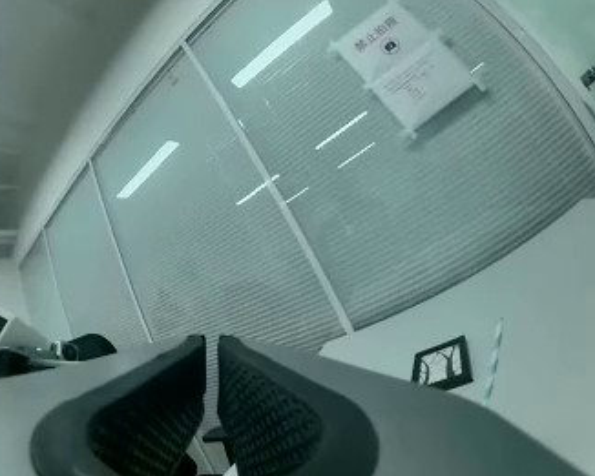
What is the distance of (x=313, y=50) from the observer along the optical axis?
1035 millimetres

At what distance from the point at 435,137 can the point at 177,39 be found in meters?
1.409

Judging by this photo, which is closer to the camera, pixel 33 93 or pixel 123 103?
pixel 123 103

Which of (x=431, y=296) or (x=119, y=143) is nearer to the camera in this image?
(x=431, y=296)

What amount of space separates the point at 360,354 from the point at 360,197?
54.1cm

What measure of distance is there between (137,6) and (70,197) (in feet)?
5.312

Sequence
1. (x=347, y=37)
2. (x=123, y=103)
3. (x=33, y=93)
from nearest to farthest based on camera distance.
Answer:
(x=347, y=37), (x=123, y=103), (x=33, y=93)

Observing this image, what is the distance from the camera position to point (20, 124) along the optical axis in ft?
5.728

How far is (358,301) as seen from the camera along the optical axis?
109.2 centimetres

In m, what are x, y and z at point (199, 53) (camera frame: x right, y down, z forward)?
(-0.473, -0.988, 1.208)

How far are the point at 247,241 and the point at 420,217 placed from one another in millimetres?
697

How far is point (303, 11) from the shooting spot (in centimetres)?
101.9

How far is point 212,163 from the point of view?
1.237 meters

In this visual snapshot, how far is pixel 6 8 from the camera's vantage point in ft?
2.819

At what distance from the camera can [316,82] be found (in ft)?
3.455

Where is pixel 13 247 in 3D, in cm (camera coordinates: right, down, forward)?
(-347.1, 25.2, 229.3)

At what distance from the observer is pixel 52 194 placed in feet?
5.906
